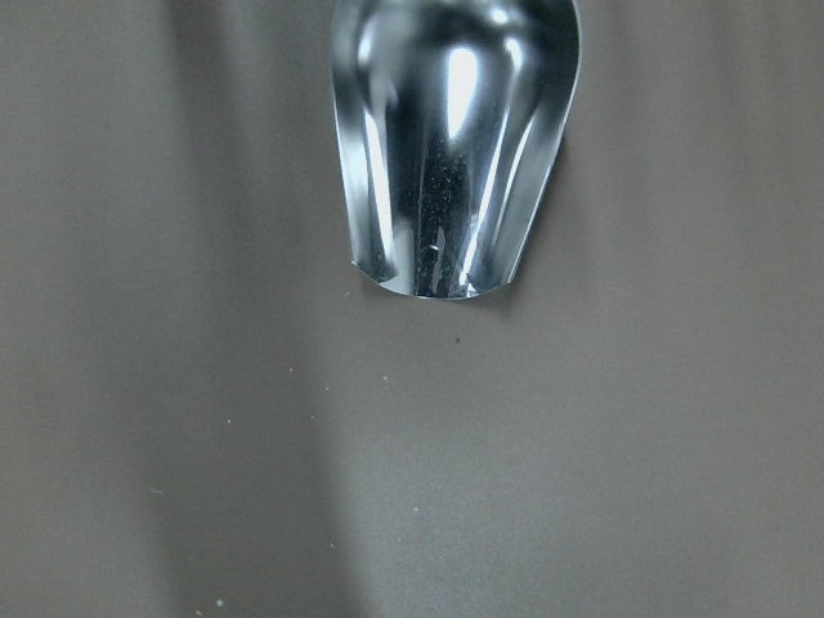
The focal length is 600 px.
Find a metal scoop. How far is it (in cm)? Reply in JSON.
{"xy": [453, 89], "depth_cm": 24.9}
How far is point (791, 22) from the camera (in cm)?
26.8
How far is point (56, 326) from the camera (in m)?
0.271
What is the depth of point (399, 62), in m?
0.249
